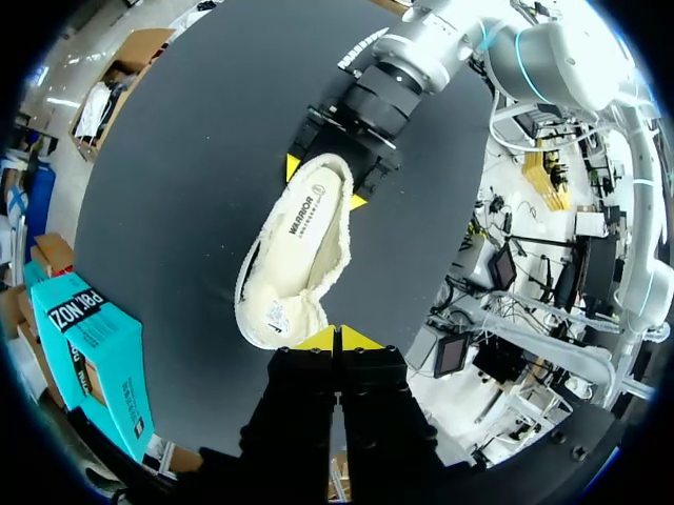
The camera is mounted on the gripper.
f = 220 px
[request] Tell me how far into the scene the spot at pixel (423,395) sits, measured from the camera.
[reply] Roughly 141.7 cm from the viewpoint.
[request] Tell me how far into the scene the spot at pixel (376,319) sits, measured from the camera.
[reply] Roughly 34.5 cm from the viewpoint.
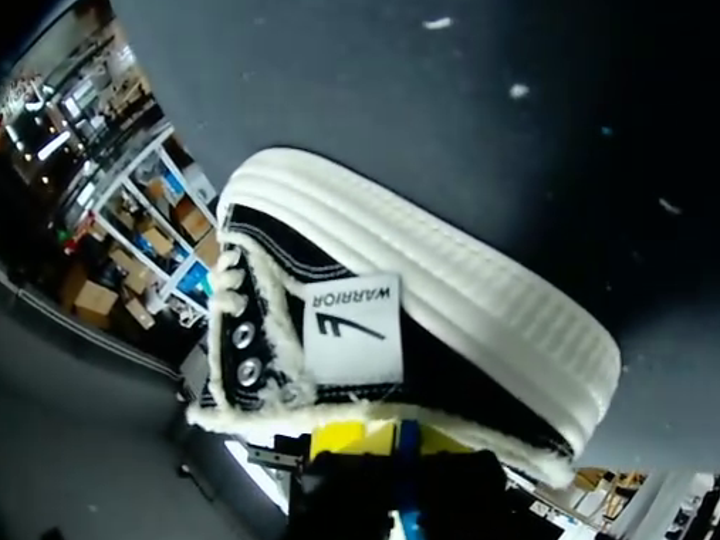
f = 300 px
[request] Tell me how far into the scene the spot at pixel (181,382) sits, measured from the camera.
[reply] Roughly 366.7 cm from the viewpoint.
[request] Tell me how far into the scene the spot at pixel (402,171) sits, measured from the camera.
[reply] Roughly 10.0 cm from the viewpoint.
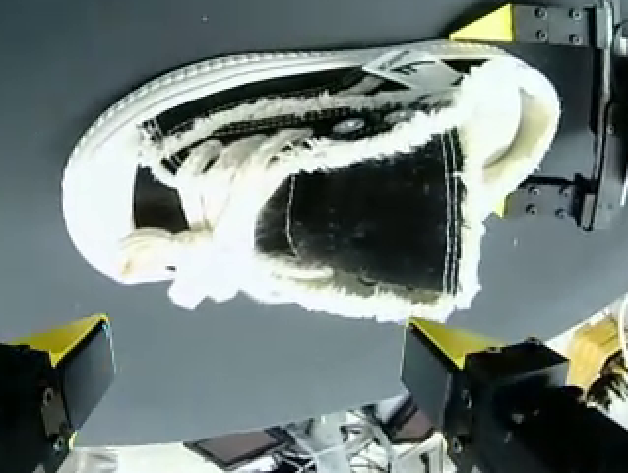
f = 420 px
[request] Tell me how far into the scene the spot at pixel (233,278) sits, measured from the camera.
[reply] Roughly 15.5 cm from the viewpoint.
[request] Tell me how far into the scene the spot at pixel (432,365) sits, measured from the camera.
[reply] Roughly 10.0 cm from the viewpoint.
